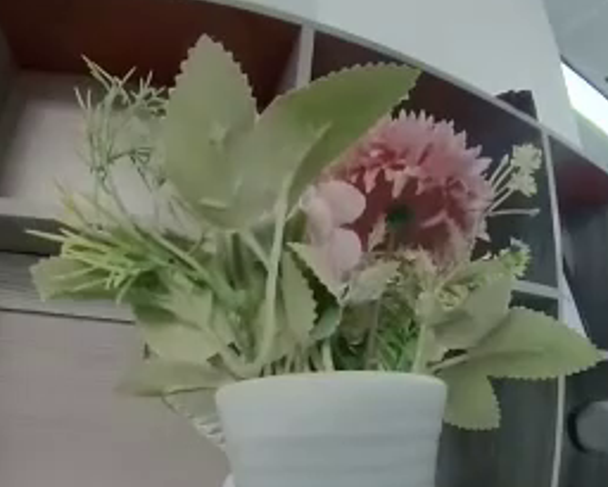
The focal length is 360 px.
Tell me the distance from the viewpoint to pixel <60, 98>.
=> 0.387 metres.
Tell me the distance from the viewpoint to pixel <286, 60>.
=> 0.351 metres.
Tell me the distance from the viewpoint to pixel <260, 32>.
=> 0.325 metres.
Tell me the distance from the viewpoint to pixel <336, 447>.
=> 0.062 metres.
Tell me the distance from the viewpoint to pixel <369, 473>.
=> 0.061 metres.
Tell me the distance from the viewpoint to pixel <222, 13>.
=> 0.308 metres.
